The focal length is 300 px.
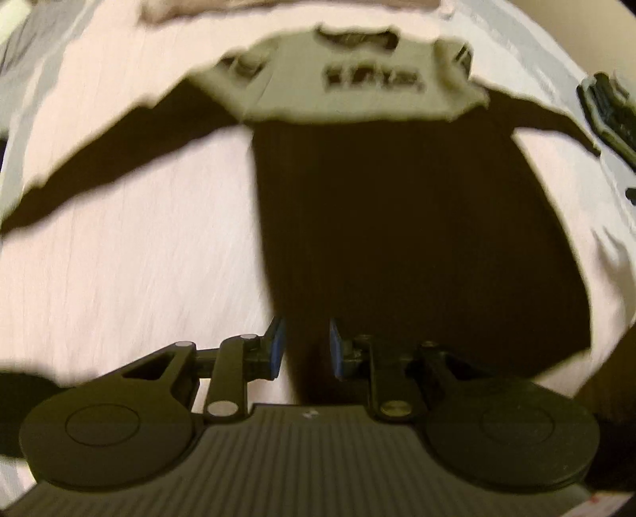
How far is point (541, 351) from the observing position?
245 mm

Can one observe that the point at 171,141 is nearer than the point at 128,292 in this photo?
No

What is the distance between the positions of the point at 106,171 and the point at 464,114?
49.5 centimetres

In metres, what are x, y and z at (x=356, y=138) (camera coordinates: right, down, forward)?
(0.051, -0.131, 0.325)

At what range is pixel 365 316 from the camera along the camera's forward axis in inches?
9.69

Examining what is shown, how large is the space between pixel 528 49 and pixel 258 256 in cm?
100.9

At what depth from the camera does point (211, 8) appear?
408 millimetres

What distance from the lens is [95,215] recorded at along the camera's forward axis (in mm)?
263

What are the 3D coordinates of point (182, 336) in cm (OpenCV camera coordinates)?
(-11.1, 7.3, 22.8)

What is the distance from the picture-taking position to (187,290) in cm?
24.3

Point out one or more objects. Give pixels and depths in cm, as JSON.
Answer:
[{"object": "pale bedsheet", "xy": [139, 259], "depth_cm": 25.0}, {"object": "pale chest panel", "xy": [350, 83], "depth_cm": 36.7}]

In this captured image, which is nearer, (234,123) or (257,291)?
(257,291)

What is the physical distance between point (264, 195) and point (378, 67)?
0.29 m

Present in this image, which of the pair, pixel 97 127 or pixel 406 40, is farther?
pixel 406 40

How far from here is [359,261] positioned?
265 millimetres

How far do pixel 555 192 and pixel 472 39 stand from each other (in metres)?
0.46

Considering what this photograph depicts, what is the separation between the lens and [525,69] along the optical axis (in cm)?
50.1

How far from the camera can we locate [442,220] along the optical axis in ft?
0.95
